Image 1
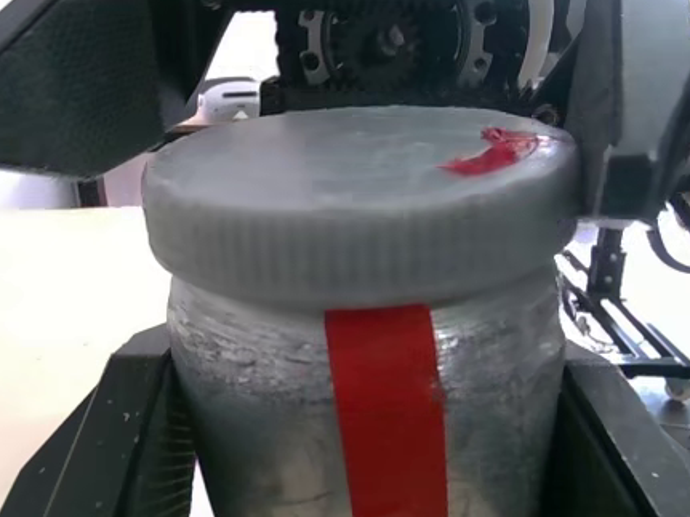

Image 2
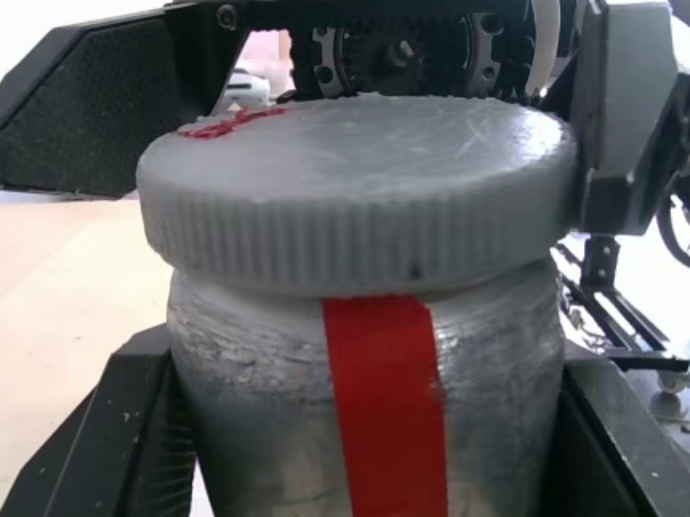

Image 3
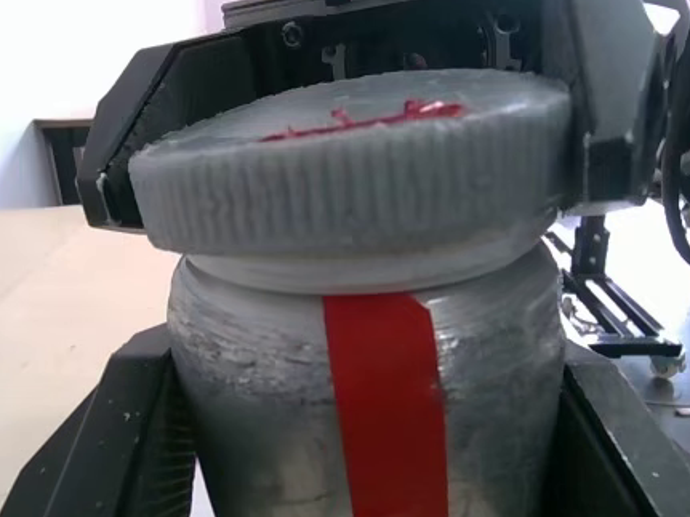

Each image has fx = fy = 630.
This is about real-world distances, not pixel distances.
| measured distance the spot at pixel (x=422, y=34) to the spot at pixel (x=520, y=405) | 8 cm. |
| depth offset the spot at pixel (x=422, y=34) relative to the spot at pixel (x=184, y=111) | 3 cm. |
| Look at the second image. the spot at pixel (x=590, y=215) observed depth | 6 cm. |
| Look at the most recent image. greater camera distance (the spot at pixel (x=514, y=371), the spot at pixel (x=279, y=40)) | The spot at pixel (x=279, y=40). |
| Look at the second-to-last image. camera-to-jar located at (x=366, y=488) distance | 6 cm. |
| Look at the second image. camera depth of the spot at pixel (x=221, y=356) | 7 cm. |
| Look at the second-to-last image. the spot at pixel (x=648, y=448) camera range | 6 cm. |
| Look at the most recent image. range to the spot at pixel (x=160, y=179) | 6 cm. |
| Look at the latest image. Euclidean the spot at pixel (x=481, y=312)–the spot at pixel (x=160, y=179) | 3 cm. |
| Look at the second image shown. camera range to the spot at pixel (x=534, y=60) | 13 cm. |
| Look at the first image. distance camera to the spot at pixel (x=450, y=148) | 7 cm. |
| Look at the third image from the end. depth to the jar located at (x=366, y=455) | 6 cm. |
